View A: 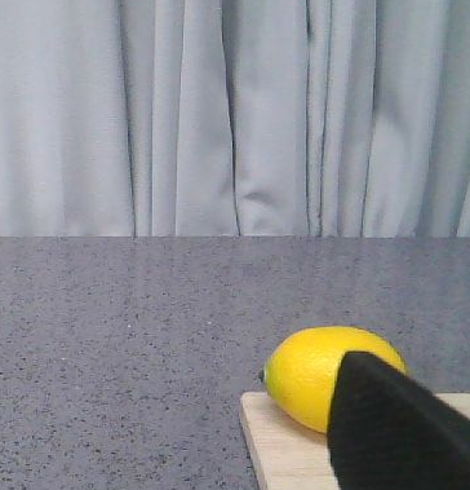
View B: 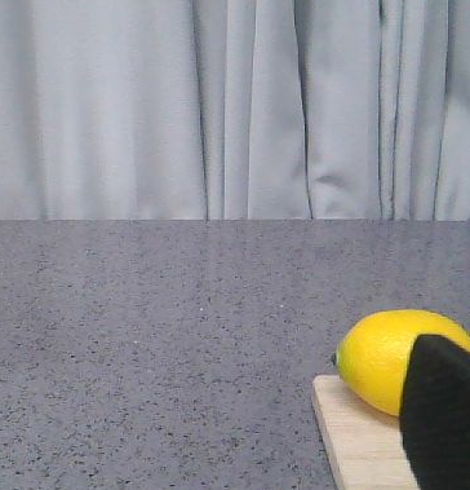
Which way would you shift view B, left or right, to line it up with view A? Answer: Left
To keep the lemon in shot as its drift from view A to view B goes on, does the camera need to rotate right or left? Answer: Right
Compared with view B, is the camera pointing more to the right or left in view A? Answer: Right
